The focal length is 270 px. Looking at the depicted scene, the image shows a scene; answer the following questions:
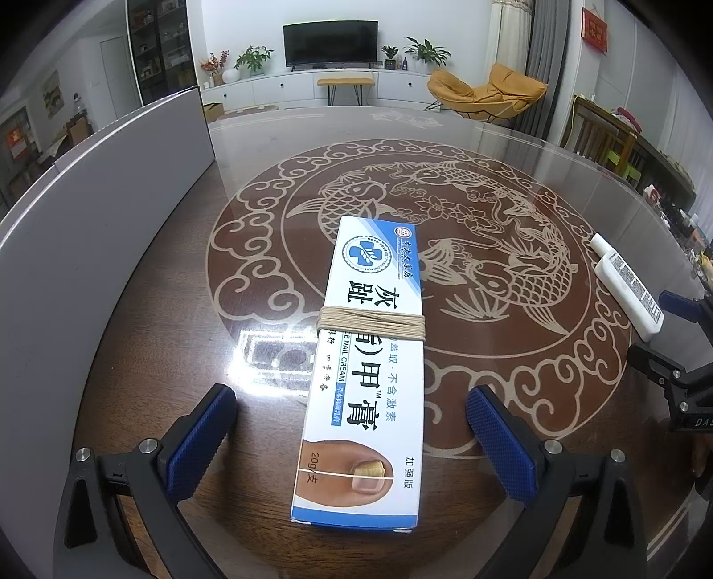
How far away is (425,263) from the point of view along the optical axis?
6.49 inches

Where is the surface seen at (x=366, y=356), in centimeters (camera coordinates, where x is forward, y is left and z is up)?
(10.1, -0.6, -1.7)

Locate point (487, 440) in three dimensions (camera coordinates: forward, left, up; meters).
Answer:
(0.086, -0.052, -0.049)

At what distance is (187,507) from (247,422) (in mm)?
54

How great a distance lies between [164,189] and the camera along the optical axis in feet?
0.62

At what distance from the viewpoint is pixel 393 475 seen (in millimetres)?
77

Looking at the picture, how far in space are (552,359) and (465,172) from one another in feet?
0.69

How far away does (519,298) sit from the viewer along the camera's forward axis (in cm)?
15.0

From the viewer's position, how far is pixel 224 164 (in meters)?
0.26

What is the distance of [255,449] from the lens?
0.10m

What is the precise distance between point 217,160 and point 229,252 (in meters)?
0.19

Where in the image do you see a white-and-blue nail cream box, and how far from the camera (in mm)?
[360, 379], 96 mm

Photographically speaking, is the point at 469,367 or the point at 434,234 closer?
the point at 469,367

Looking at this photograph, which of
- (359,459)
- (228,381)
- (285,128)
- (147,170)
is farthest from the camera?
(285,128)

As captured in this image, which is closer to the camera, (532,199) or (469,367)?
(469,367)

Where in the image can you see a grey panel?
[89,214]

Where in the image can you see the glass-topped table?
[512, 148]

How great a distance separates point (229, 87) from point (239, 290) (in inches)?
117.44

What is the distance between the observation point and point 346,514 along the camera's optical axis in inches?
2.71

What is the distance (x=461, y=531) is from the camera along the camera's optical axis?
3.15 inches
